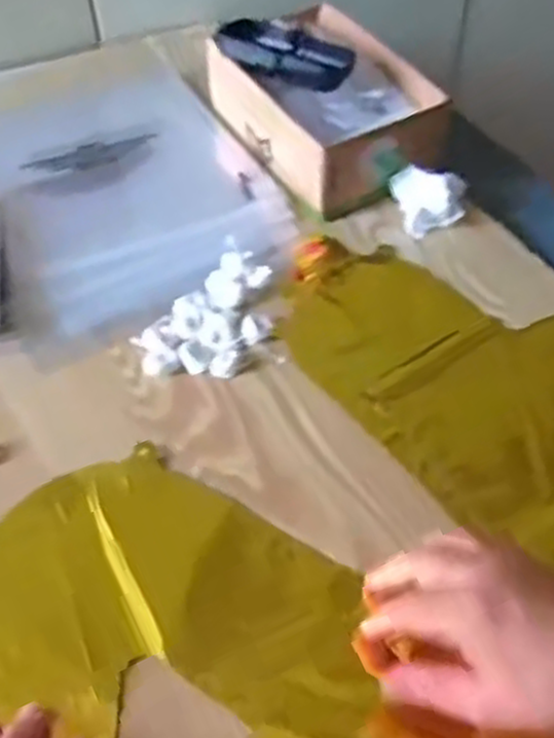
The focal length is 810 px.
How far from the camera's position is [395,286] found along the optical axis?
617mm

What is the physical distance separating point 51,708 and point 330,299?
0.333 meters

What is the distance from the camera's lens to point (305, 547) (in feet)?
1.540

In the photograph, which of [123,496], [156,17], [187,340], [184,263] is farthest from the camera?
[156,17]

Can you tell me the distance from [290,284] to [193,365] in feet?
0.345

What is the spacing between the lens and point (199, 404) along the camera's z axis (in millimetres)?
545

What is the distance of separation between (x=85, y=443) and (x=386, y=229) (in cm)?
29.9

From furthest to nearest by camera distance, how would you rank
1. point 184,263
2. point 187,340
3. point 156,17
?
point 156,17, point 184,263, point 187,340

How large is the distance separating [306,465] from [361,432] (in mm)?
43

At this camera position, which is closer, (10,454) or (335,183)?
(10,454)

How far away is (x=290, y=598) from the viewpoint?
1.492 ft

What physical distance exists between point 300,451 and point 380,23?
0.832 metres

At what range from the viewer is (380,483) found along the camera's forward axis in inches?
19.67

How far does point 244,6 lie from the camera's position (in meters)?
1.154

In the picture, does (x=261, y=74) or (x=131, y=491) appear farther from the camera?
(x=261, y=74)

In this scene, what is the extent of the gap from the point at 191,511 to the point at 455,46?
0.895 meters

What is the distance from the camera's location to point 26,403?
0.541 meters

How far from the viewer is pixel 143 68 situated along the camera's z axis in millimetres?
828

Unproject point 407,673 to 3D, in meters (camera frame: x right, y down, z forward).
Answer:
(0.064, 0.152, 0.389)

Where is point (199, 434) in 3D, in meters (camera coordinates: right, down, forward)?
(-0.048, 0.043, 0.529)

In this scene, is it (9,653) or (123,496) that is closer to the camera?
(9,653)

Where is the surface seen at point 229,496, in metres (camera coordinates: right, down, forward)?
(-0.028, 0.079, 0.495)

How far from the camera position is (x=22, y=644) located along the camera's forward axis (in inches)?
17.34
